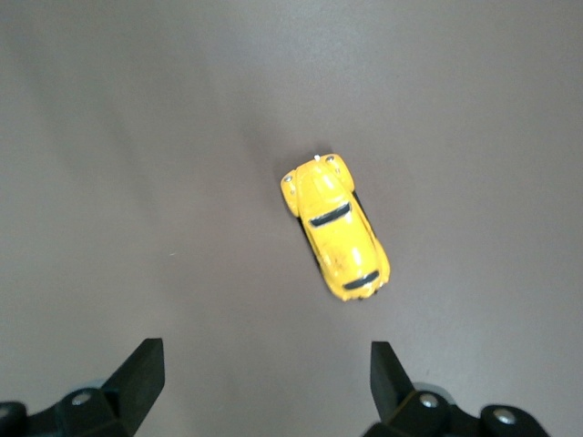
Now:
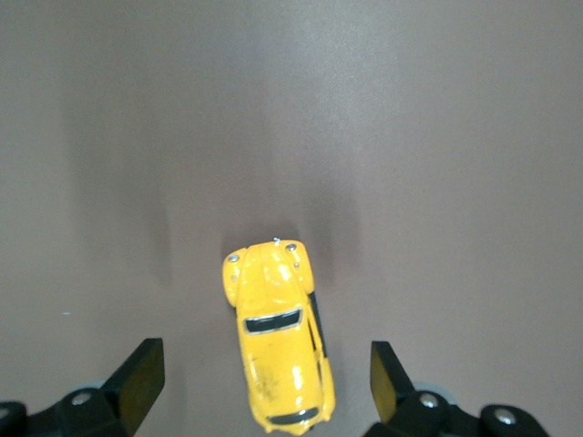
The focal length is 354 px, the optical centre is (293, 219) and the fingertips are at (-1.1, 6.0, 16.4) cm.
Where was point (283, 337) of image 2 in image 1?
[341, 224]
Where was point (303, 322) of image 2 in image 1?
[353, 211]
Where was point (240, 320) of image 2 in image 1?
[305, 221]
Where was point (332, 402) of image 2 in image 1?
[388, 267]
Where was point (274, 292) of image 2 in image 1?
[326, 195]
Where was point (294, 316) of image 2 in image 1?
[345, 208]
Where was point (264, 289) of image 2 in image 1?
[318, 195]
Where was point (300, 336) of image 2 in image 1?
[353, 221]
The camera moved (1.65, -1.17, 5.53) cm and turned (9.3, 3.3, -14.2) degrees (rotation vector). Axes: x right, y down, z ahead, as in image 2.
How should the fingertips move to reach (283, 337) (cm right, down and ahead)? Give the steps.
In image 1: (341, 224)
Lens distortion: small
With the camera's turn undone = (341, 224) rotated by (-9.3, -3.3, 14.2) degrees = (311, 291)
Shift in y = 291 - 337 = -46 px
Pixels from centre = 291 - 219 = 72 px
Depth = (focal length * move down - pixels from centre * move ahead) / shift = (354 * (-1.17) - 72 * 5.53) / (-46) = (-414.18 - 398.16) / (-46) = -812.34 / (-46) = 17.7 cm
Right of the camera = (x - centre x) * depth / focal length = (283 - 293) * 17.7 / 354 = -0.5 cm
Down from the camera = (y - centre y) * depth / focal length = (337 - 219) * 17.7 / 354 = 5.9 cm
From the fingertips = (right, down, depth) - fingertips = (-0.5, 5.9, 17.7) - (-1.1, 6.0, 16.4) = (0.6, -0.1, 1.3) cm
Between the fingers? maybe
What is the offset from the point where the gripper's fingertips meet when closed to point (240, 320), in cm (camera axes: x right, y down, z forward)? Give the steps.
In image 1: (305, 221)
Lens distortion: small
With the camera's turn undone = (305, 221) rotated by (-9.3, -3.3, 14.2) degrees = (277, 279)
Shift in y = 279 - 320 = -41 px
Pixels from centre = 279 - 219 = 60 px
Depth = (focal length * move down - pixels from centre * move ahead) / shift = (354 * (-1.17) - 60 * 5.53) / (-41) = (-414.18 - 331.8) / (-41) = -745.98 / (-41) = 18.2 cm
Right of the camera = (x - centre x) * depth / focal length = (240 - 293) * 18.2 / 354 = -2.7 cm
Down from the camera = (y - centre y) * depth / focal length = (320 - 219) * 18.2 / 354 = 5.2 cm
From the fingertips = (right, down, depth) - fingertips = (-2.7, 5.2, 18.2) - (-1.1, 6.0, 16.4) = (-1.6, -0.8, 1.8) cm
Between the fingers? no
